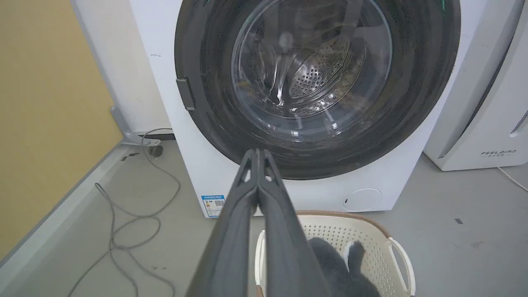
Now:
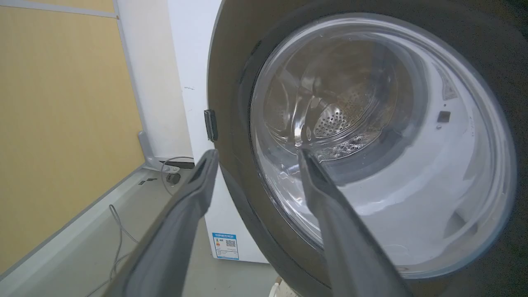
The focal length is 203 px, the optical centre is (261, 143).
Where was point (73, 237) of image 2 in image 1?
[65, 218]
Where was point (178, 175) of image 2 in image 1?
[160, 147]
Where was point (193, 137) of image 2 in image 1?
[168, 106]
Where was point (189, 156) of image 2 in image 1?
[168, 127]
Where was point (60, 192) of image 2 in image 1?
[41, 176]
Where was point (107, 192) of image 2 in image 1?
[89, 171]
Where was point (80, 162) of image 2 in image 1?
[54, 144]
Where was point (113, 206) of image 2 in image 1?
[98, 183]
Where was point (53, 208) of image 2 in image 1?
[38, 193]
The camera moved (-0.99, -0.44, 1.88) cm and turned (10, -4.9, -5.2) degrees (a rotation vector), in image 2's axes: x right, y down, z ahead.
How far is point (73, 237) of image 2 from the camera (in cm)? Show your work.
In image 1: (65, 218)
Lens distortion: too large to triangulate
Estimated depth ≈ 72.9 cm
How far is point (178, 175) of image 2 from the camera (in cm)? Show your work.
In image 1: (160, 147)
Lens distortion: small
Without the rotation = (160, 147) rotated by (-10, 4.9, 5.2) degrees = (178, 174)
Parallax in y = 174 - 175 = -1 px, too small to triangulate
Estimated depth ≈ 104.9 cm
